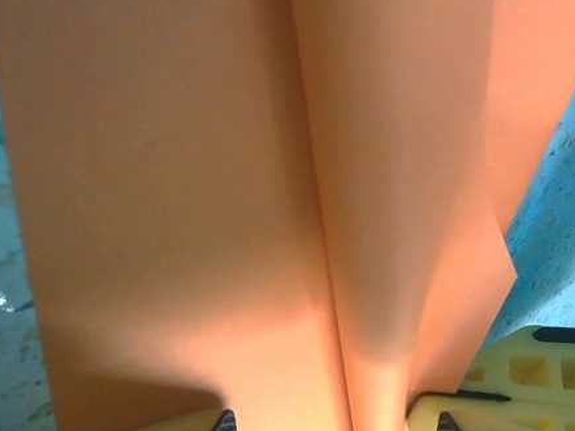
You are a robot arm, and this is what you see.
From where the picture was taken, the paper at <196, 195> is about seven centimetres away.
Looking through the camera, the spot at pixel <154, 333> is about seven centimetres away.
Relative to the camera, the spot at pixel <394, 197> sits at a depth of eight centimetres.
